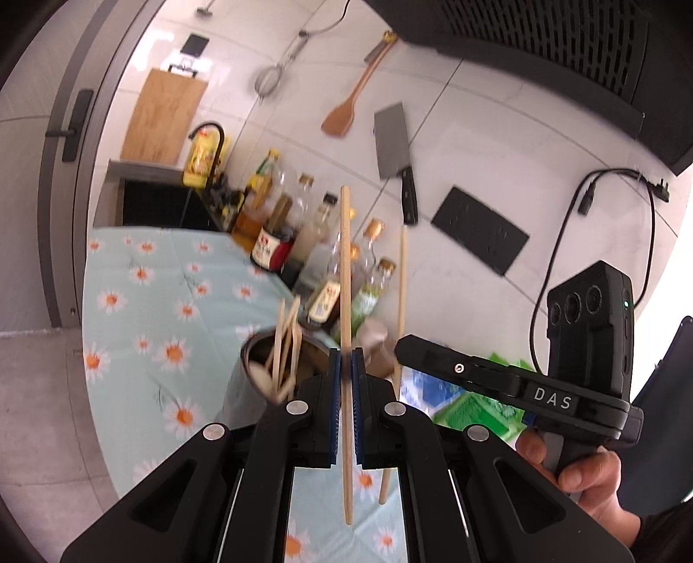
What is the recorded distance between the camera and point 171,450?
21.7cm

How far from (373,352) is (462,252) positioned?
25.2 cm

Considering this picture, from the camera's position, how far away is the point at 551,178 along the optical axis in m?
0.335

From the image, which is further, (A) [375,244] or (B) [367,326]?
(A) [375,244]

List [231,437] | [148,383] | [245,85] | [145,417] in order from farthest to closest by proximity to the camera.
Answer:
[245,85], [148,383], [145,417], [231,437]

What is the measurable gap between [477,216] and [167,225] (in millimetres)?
1075

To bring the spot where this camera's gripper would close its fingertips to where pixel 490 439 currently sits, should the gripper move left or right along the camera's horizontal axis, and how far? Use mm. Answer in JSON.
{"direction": "right", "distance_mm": 41}

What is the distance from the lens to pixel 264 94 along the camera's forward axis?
30.08 inches

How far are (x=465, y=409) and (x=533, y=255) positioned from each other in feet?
0.954

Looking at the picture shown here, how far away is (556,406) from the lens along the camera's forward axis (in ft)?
0.274

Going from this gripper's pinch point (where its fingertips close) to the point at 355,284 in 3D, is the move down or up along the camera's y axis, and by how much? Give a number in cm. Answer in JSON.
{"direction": "up", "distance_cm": 4.5}

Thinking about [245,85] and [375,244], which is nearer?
[375,244]

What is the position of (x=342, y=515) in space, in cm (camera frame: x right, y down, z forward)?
(-0.7, 28.7, 25.1)

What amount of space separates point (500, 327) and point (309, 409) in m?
0.437

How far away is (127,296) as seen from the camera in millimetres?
347

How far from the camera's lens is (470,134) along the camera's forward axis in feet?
1.367

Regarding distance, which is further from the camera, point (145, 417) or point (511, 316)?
point (511, 316)

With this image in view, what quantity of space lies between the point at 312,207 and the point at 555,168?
52.2 cm

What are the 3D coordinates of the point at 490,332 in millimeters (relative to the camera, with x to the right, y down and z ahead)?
(253, 76, 424)

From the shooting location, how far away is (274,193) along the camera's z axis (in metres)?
0.648

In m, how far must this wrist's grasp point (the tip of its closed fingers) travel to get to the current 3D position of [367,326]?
0.371

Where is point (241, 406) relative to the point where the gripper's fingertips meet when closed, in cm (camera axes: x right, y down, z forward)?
(-9.3, 6.7, 7.4)

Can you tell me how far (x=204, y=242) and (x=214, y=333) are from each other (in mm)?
321

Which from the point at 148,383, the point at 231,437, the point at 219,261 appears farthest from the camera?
the point at 219,261

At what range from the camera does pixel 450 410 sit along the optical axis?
1.400 feet

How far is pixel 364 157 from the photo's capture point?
56.9 cm

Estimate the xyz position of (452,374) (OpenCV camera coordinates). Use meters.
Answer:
(0.058, 0.047, 0.135)
